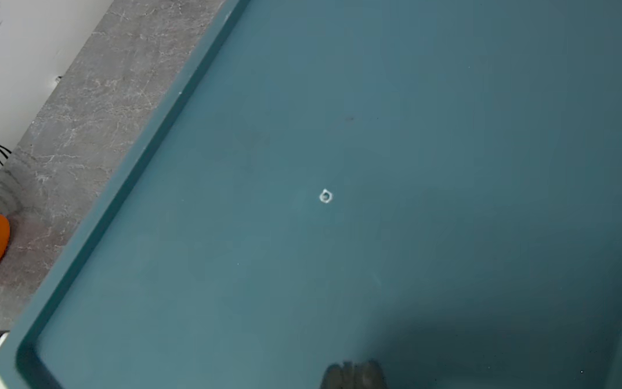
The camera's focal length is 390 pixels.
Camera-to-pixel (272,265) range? 12.3 centimeters
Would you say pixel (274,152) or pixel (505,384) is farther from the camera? Pixel (274,152)
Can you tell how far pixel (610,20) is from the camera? 10.1 centimeters
